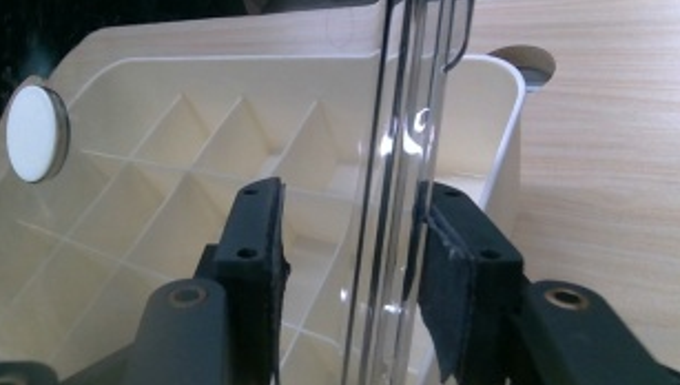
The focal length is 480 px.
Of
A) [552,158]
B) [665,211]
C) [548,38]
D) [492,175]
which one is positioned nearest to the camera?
[492,175]

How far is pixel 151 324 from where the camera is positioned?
0.060m

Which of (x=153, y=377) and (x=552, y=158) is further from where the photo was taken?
(x=552, y=158)

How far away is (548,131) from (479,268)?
223 millimetres

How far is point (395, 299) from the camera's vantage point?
0.290ft

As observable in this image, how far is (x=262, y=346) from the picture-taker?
0.076m

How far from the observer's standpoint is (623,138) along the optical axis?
255 mm

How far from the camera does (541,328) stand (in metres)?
0.066

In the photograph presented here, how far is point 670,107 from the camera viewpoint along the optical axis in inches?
10.18

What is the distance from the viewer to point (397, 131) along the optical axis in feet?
0.259

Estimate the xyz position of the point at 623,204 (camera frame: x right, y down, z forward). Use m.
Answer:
(0.131, 0.006, 0.233)

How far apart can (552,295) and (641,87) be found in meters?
0.249

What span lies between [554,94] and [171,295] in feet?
0.905

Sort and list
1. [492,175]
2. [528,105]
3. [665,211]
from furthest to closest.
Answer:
[528,105] > [665,211] > [492,175]

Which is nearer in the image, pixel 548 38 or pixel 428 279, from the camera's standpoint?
pixel 428 279

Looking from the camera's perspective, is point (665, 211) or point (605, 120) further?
point (605, 120)

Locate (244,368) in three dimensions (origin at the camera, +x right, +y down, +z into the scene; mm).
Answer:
(-15, 28, 76)

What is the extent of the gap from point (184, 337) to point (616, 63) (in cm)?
30.5

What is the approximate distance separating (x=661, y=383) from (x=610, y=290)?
17.3 cm

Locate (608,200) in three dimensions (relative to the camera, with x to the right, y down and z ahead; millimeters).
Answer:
(126, 4, 237)

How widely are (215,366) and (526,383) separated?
45mm

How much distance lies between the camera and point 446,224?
8.6 centimetres

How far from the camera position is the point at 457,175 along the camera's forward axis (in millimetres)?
267
